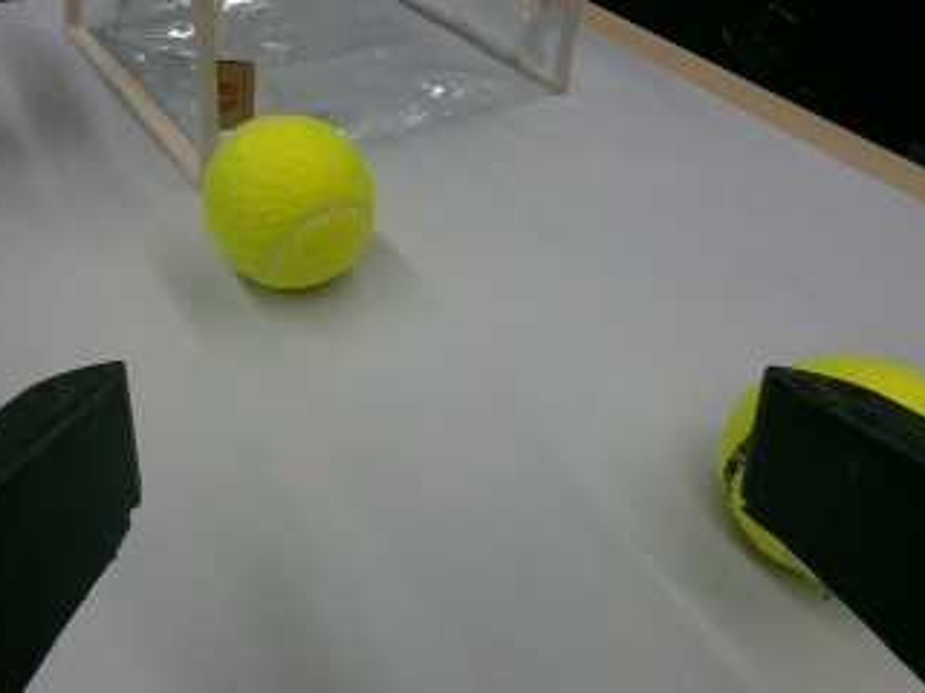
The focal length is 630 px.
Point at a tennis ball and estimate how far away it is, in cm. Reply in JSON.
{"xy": [287, 194], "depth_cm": 21.6}
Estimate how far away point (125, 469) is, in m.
0.081
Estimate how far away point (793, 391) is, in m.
0.081
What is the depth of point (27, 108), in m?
0.343
